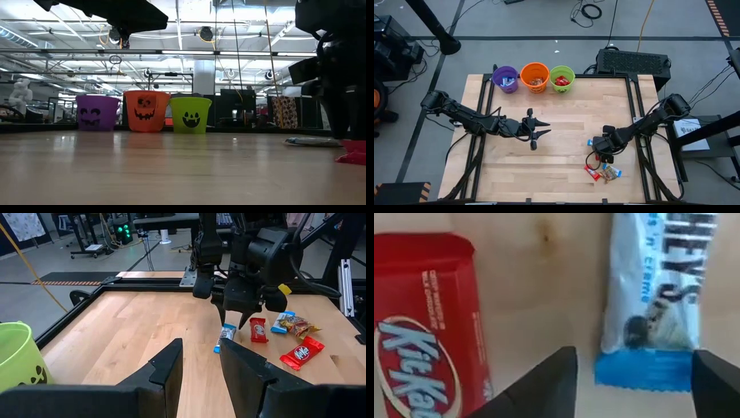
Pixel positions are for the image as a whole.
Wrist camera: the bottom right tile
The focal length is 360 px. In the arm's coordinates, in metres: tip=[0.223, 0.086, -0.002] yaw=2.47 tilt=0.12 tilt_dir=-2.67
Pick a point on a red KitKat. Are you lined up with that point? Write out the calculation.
Red KitKat: pixel (415, 349)
Going straight down, the gripper lands at: (640, 361)
Error right in the picture ≈ -0.064 m
Error up in the picture ≈ 0.007 m
Picture right, in the arm's axes = (cos(yaw), sin(yaw)) = (cos(2.47), sin(2.47)) = (-0.783, 0.622)
Picture up, in the arm's axes = (-sin(yaw), cos(yaw)) = (-0.622, -0.783)
Move = error right × picture right + error up × picture up = -0.064 × (-0.783, 0.622) + 0.007 × (-0.622, -0.783) = (0.046, -0.045) m
New position = tip + move = (0.223, 0.086) + (0.046, -0.045) = (0.269, 0.041) m
Distance to move = √(0.046² + (-0.045)²) = 0.064 m
Lined up (within 0.02 m)? 0.064 ≥ 0.02, so no
